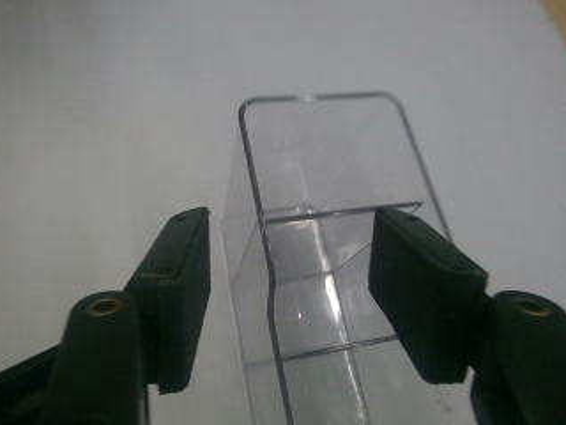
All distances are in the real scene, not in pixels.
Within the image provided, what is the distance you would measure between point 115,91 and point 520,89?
11.83 inches

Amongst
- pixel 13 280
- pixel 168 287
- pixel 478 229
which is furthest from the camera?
pixel 478 229

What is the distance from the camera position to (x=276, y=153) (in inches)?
9.49

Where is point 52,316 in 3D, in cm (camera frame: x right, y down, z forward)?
(-11.2, 5.0, 17.6)

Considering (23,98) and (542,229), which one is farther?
(542,229)

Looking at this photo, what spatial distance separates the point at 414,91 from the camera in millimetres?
289

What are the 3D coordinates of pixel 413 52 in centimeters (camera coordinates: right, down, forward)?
(9.9, -12.3, 30.5)

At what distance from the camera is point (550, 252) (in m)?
0.26

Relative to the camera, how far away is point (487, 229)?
25.7 cm

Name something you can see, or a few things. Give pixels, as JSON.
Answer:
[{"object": "clear plastic box", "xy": [329, 266]}]

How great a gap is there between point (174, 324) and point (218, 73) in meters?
0.22

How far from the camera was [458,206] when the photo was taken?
25.9 cm

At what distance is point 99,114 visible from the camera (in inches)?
8.74

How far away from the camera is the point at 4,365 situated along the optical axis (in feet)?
0.54

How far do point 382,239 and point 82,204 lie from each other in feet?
0.56

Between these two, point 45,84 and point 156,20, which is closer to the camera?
point 45,84

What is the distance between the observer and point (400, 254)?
0.290ft

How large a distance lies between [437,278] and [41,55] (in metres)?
0.26
